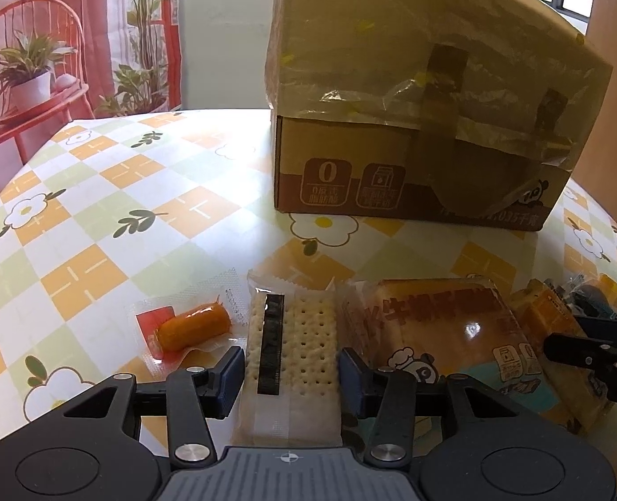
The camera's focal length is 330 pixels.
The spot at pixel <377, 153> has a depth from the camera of 23.4 cm.
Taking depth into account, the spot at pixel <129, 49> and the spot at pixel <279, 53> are 110.2 cm apart.
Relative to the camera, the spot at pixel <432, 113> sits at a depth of 20.7 cm.
